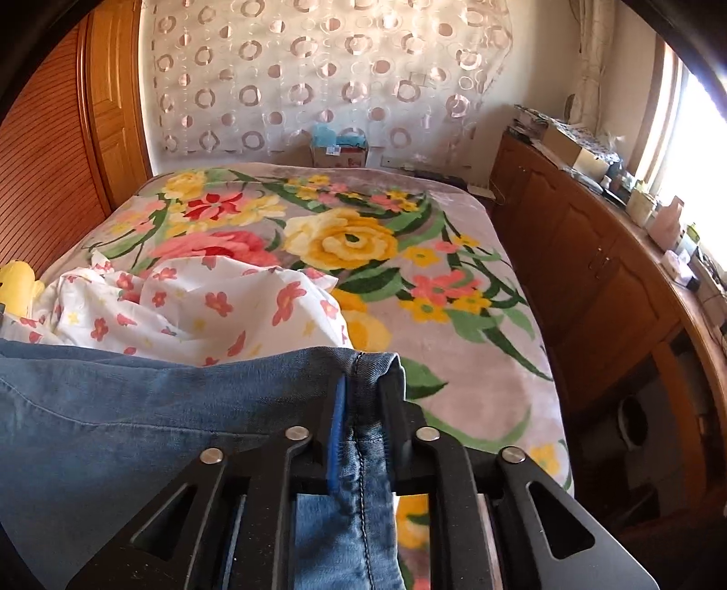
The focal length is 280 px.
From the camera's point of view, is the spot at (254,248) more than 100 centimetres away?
No.
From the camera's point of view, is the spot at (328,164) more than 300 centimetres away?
No.
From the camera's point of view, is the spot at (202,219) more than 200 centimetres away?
No.
